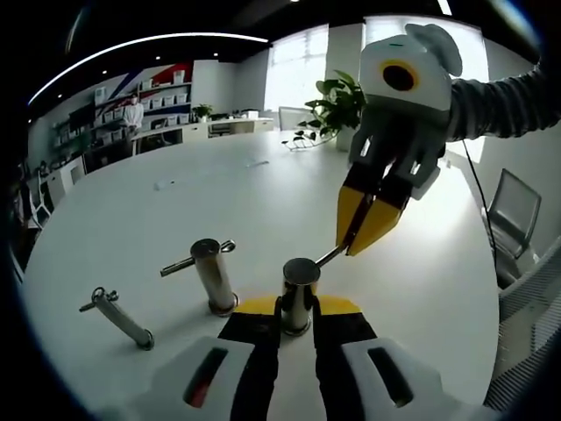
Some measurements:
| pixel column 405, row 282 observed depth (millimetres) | 162 |
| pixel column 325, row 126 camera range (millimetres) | 641 |
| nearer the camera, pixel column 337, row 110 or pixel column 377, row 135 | pixel column 377, row 135 |
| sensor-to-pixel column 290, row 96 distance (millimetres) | 3138 |
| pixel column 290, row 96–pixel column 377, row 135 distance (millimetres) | 3765 |
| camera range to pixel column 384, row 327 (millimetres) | 121 |
